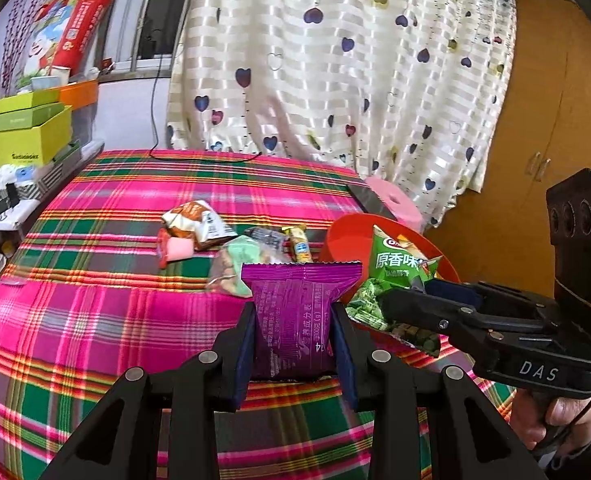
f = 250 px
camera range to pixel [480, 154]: 80.3 cm
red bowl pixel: [341, 233]
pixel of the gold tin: not found
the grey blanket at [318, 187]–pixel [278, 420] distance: grey blanket not found
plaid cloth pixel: [90, 297]
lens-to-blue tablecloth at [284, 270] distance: can't see any blue tablecloth
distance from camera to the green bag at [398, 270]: 14.6 cm
